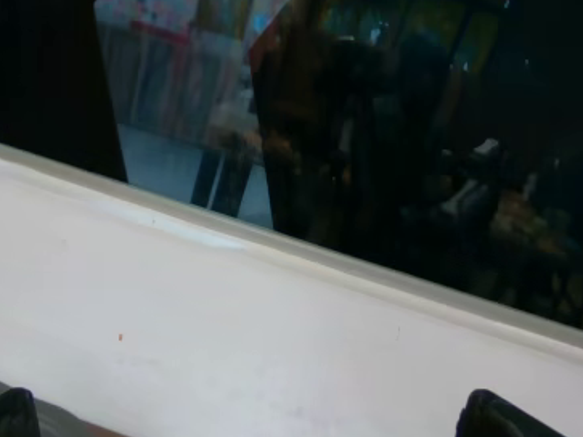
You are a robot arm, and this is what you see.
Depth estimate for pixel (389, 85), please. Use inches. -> 25.1
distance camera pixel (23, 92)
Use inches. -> 26.2
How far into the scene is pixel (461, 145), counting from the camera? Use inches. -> 25.7
